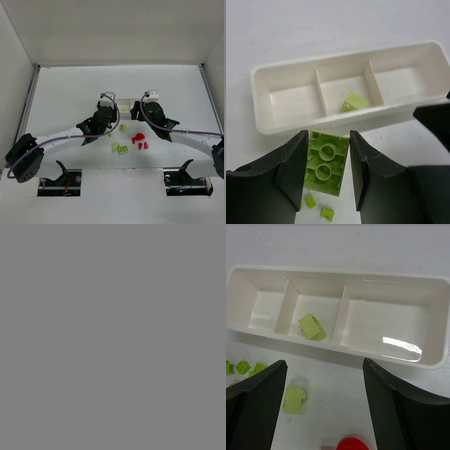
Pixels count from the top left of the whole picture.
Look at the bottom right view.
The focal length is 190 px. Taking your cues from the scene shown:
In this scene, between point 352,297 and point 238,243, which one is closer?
point 352,297

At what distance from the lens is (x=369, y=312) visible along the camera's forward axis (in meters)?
0.262

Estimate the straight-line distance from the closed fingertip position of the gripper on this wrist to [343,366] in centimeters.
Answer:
11.1

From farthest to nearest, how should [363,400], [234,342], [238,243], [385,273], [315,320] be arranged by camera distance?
[238,243] → [234,342] → [315,320] → [363,400] → [385,273]

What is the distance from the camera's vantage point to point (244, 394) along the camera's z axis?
0.258ft

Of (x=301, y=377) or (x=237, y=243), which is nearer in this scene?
(x=301, y=377)

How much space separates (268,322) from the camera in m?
0.298

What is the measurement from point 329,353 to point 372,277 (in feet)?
0.383

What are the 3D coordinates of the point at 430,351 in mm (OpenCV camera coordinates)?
(107, 15, 216)

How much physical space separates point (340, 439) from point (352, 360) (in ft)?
0.342

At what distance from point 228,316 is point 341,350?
0.189m

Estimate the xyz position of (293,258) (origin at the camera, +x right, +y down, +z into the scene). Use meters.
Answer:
(-0.078, -0.139, 0.319)

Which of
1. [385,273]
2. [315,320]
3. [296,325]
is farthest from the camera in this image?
[296,325]

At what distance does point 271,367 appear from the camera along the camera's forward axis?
0.397ft

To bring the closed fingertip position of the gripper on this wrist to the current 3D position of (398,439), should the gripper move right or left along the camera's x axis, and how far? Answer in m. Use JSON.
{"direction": "right", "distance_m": 0.035}

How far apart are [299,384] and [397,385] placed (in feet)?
0.660

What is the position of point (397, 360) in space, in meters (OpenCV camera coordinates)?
(0.059, 0.022, 0.185)

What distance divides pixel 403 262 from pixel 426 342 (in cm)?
12.0

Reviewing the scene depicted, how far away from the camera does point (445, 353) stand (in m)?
0.175

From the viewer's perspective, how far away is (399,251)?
0.897 feet

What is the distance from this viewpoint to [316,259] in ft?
1.007

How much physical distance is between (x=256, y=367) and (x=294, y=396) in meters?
0.089

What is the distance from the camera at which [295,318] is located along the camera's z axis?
0.287 metres

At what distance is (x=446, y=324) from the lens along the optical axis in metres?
0.181

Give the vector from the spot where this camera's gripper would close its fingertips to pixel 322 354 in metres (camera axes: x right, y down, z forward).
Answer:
(-0.012, 0.004, 0.119)

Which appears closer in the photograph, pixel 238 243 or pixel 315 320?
pixel 315 320

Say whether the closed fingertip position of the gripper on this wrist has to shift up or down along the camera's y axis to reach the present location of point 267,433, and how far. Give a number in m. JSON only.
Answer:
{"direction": "down", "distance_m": 0.034}
